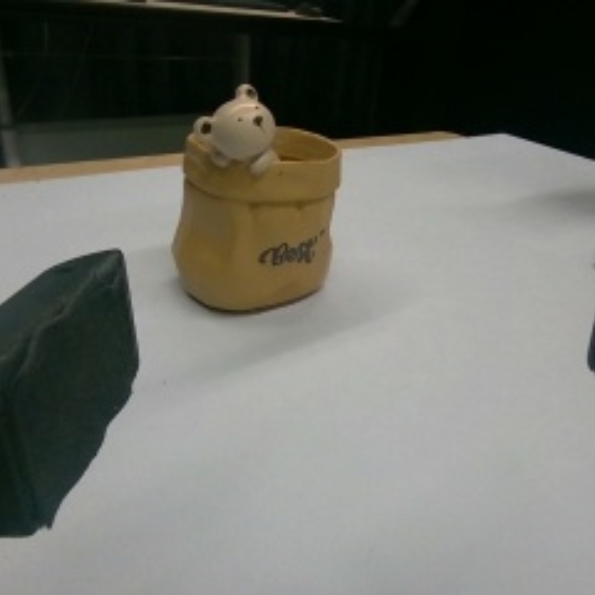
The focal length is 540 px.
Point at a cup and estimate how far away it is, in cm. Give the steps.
Location: (261, 224)
Edges: (244, 311), (269, 112)
Apparent size = sqrt((269 - 244)**2 + (311 - 112)**2) = 201 px
True size ~ 9.5 cm
Depth = focal length * true size / apparent size = 540 * 9.5 / 201 = 25.5 cm
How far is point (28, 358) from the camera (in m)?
0.066
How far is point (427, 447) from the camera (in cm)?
20.4
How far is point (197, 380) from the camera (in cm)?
22.4
